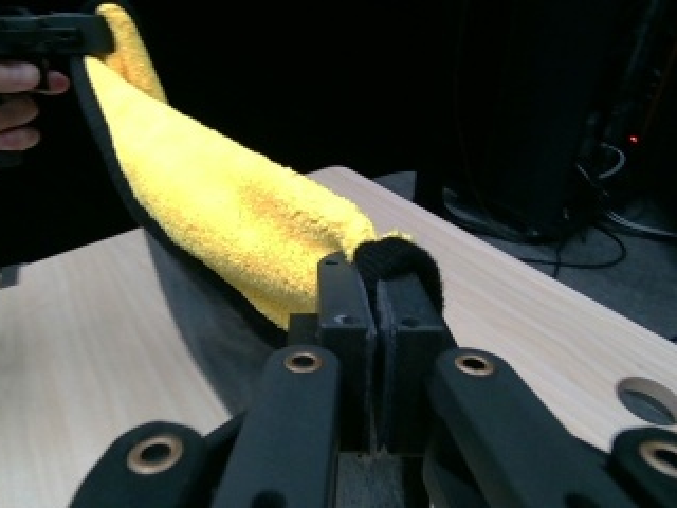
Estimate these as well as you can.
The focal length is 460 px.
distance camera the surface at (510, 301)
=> Estimated at 0.50 metres.
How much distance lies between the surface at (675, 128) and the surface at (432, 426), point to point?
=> approx 2.08 metres
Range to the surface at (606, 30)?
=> Approximately 1.33 metres.
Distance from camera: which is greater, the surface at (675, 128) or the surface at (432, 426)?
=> The surface at (675, 128).
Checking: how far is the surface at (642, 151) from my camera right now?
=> Approximately 1.88 metres.
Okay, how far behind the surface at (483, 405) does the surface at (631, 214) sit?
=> Around 1.92 metres deeper.
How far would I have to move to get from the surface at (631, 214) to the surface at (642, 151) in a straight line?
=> 0.26 metres
